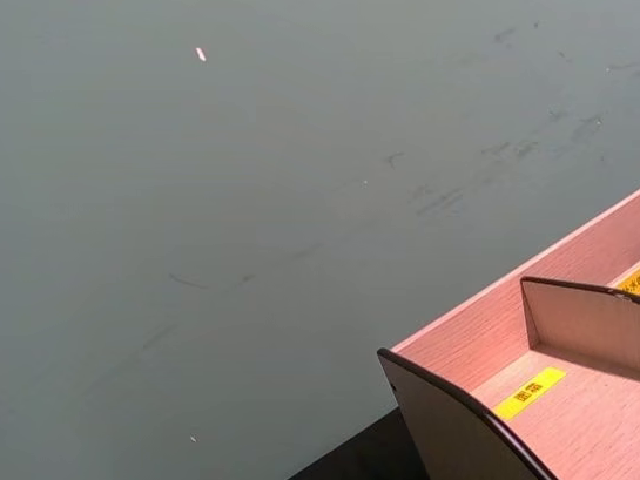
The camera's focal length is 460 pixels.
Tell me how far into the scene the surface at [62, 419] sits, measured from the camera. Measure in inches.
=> About 14 inches from the camera.
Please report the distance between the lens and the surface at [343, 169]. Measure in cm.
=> Close to 40 centimetres.
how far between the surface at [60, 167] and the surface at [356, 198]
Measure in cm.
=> About 23 centimetres, straight-line.
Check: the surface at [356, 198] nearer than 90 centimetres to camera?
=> yep
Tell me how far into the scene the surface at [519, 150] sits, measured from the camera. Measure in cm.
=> Close to 45 centimetres.
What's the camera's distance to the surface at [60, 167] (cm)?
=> Maybe 33 centimetres.
